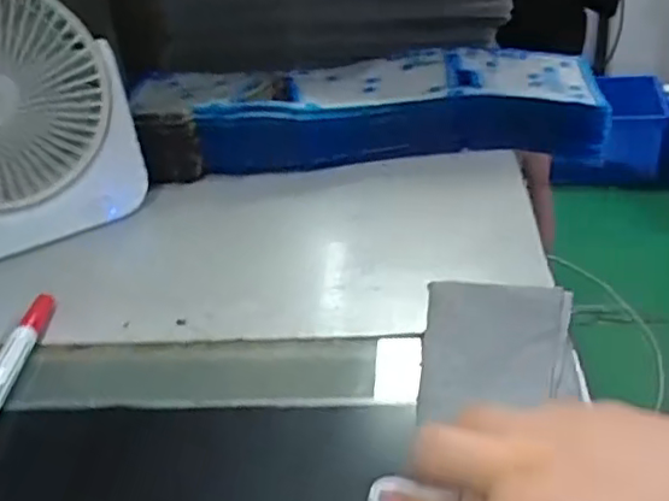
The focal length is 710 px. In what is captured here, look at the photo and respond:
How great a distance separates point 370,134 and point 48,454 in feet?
1.285

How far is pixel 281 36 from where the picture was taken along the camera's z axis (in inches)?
30.80

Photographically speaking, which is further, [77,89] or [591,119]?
[591,119]

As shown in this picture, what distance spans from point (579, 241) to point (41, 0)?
1588 millimetres

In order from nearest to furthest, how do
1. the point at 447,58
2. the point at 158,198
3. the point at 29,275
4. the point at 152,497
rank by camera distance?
the point at 152,497 < the point at 29,275 < the point at 158,198 < the point at 447,58

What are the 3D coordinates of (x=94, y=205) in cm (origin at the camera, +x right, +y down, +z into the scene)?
(-19.7, -3.7, 58.5)

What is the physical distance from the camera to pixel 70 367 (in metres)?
0.438

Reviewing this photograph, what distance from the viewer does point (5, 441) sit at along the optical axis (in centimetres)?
39.8

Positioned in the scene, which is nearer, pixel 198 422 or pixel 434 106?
pixel 198 422

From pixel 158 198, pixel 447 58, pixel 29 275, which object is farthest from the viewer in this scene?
pixel 447 58

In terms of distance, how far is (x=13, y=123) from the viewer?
53.2 centimetres

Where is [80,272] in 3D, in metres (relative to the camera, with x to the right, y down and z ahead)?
(-0.192, 0.017, 0.537)

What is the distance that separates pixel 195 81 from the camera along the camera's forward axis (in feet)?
2.426

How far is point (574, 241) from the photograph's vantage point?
71.91 inches

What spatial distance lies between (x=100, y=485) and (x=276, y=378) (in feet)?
0.367

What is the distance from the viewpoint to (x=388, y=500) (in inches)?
12.24

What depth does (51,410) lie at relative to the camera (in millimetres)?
402

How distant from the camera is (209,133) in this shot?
0.644 meters

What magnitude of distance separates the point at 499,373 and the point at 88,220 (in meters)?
0.369

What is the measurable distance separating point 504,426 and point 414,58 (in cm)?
50.5

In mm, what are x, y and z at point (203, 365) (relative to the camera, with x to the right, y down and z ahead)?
(-79, 69, 426)

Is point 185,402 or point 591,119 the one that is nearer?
point 185,402
